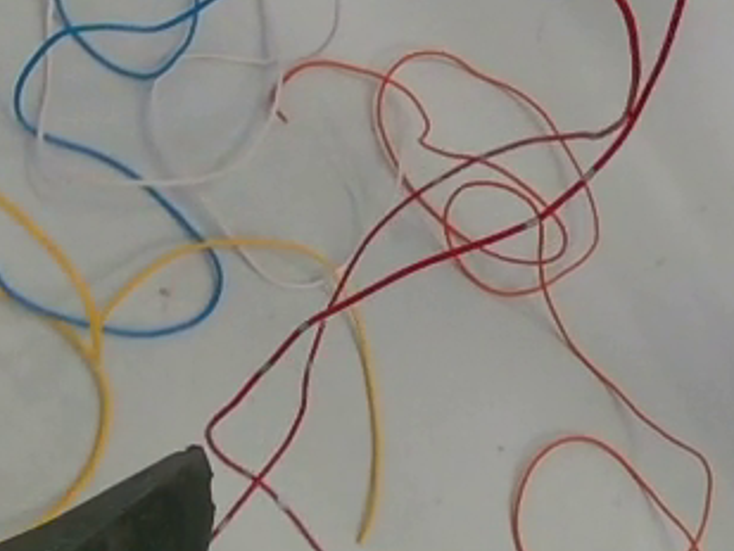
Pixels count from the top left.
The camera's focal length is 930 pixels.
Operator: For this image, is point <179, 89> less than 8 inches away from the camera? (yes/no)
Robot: no
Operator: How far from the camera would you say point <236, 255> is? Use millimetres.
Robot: Estimated at 348 millimetres.
